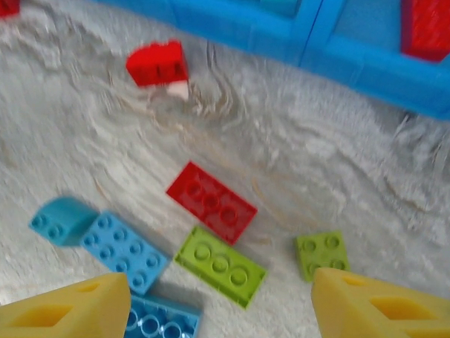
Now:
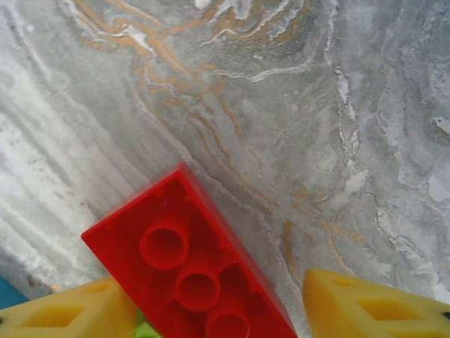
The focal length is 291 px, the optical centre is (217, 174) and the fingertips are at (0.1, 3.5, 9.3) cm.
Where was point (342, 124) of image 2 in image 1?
[261, 135]
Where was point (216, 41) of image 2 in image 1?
[206, 119]
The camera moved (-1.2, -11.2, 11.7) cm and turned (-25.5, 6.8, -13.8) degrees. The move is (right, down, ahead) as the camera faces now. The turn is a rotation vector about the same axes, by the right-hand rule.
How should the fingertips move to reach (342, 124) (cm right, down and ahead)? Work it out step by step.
Match in image 1: (261, 135)
Lens distortion: small
Without the rotation = (261, 135) rotated by (25.5, -6.8, 13.8) degrees = (257, -3)
Parallax in y = -3 − 124 = -127 px
Pixels from centre = -3 − 174 = -177 px
Depth = (focal length × move down − pixels from centre × move ahead) / parallax = (291 × (-11.2) − (-177) × 11.7) / (-127) = (-3259.2 − (-2070.9)) / (-127) = -1188.3 / (-127) = 9.4 cm
Right of the camera = (x − centre x) × depth / focal length = (342 − 217) × 9.4 / 291 = 4.0 cm
Down from the camera = (y − centre y) × depth / focal length = (124 − 174) × 9.4 / 291 = -1.6 cm
From the fingertips = (right, down, depth) − fingertips = (4.0, -1.6, 9.4) − (0.1, 3.5, 9.3) = (3.9, -5.1, 0.1) cm
Would the fingertips close on that exact spot? no
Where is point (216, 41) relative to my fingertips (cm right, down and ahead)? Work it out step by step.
Match in image 1: (206, 119)
Lens distortion: small
Without the rotation = (206, 119) rotated by (25.5, -6.8, 13.8) degrees = (199, -45)
Parallax in y = -45 − 41 = -86 px
Pixels from centre = -45 − 174 = -219 px
Depth = (focal length × move down − pixels from centre × move ahead) / parallax = (291 × (-11.2) − (-219) × 11.7) / (-86) = (-3259.2 − (-2562.3)) / (-86) = -696.9 / (-86) = 8.1 cm
Right of the camera = (x − centre x) × depth / focal length = (216 − 217) × 8.1 / 291 = 0.0 cm
Down from the camera = (y − centre y) × depth / focal length = (41 − 174) × 8.1 / 291 = -3.7 cm
From the fingertips = (right, down, depth) − fingertips = (0.0, -3.7, 8.1) − (0.1, 3.5, 9.3) = (-0.1, -7.2, -1.2) cm
Would the fingertips close on that exact spot? no
